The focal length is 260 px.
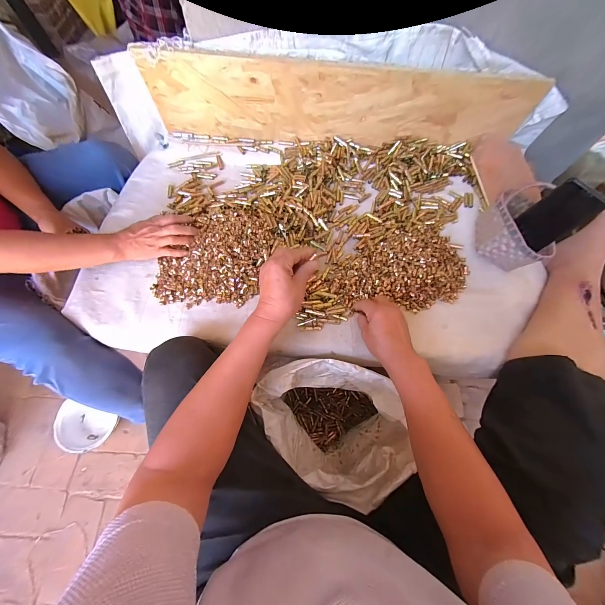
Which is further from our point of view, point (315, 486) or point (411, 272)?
point (411, 272)

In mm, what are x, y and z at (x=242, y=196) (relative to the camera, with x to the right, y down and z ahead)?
(-152, -269, 669)

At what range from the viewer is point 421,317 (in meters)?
0.538

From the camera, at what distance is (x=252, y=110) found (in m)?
0.662

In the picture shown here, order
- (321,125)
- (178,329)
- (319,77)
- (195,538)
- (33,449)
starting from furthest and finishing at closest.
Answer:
1. (33,449)
2. (321,125)
3. (319,77)
4. (178,329)
5. (195,538)

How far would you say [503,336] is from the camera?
1.670ft

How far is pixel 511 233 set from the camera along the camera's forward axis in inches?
19.63

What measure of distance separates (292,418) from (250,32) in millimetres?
803

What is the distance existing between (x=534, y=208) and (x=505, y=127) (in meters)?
0.283

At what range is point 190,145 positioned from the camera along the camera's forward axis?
727 mm

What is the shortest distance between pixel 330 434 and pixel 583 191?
74.4 cm

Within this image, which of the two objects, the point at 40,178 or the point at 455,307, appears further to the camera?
the point at 40,178

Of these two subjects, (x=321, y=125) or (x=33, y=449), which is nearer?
(x=321, y=125)

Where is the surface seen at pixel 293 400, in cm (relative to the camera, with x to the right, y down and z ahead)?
(-2.8, 29.0, 78.6)

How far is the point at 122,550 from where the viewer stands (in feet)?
0.705

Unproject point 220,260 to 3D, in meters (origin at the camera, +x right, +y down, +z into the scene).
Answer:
(-0.166, -0.085, 0.535)

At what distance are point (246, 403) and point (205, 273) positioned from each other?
0.928 ft

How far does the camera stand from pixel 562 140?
2.234ft

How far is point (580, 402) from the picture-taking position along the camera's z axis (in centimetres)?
37.3

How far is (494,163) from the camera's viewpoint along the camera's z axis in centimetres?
65.0

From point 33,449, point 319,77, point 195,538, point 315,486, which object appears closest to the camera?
point 195,538

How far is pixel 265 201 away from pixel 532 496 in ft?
2.301

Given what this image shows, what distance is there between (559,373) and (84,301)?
83.5cm
